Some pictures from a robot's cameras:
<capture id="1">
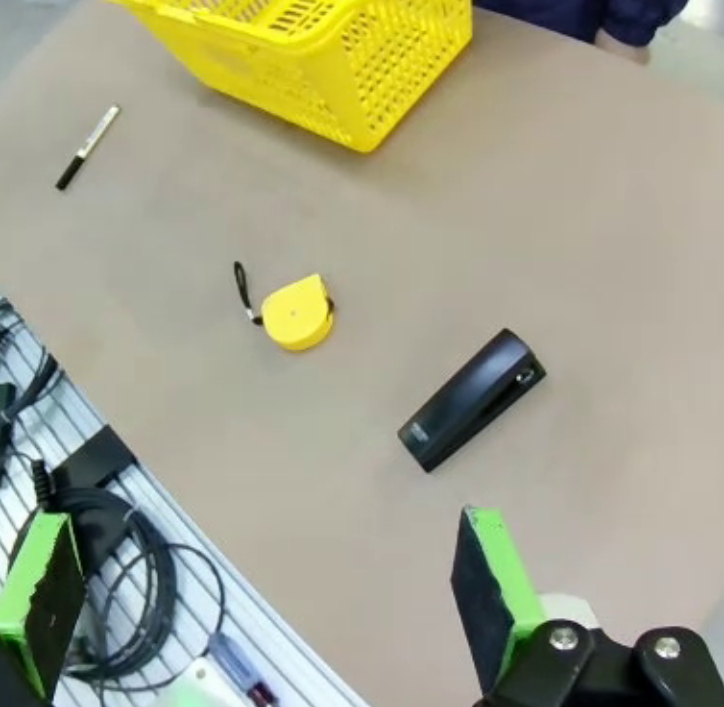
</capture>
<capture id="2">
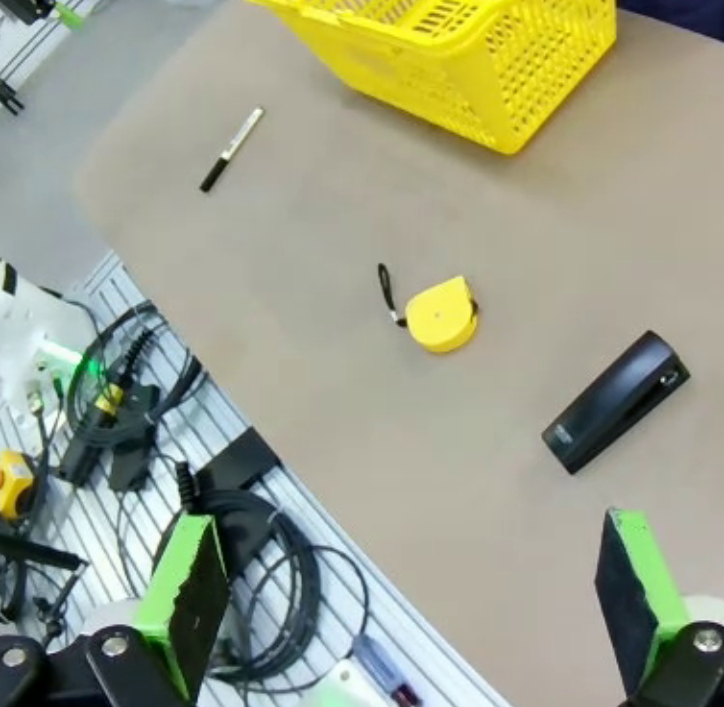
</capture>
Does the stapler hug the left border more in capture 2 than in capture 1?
No.
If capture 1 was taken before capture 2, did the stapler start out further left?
Yes.
